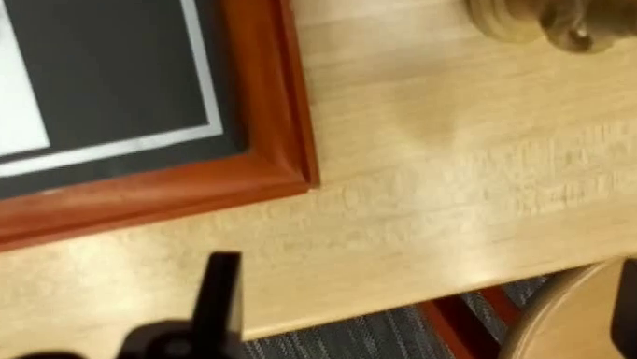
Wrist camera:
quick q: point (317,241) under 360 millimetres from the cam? Yes
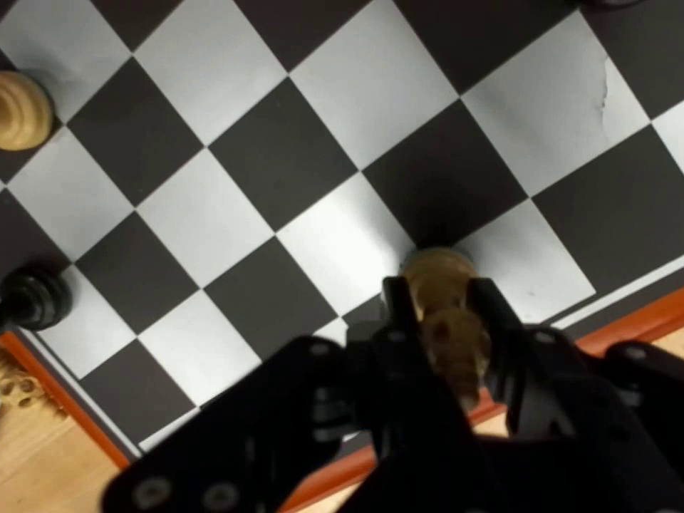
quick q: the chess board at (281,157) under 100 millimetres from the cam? No
